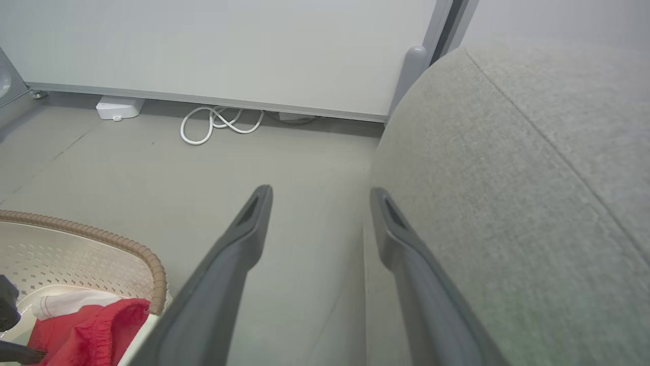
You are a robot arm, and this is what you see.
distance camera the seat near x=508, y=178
From where the picture was taken, the seat near x=508, y=178 is about 0.114 m away.
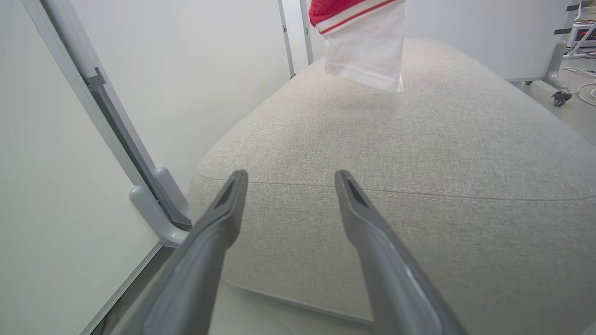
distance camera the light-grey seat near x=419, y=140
From where the picture was taken, the light-grey seat near x=419, y=140 is about 0.265 m away.
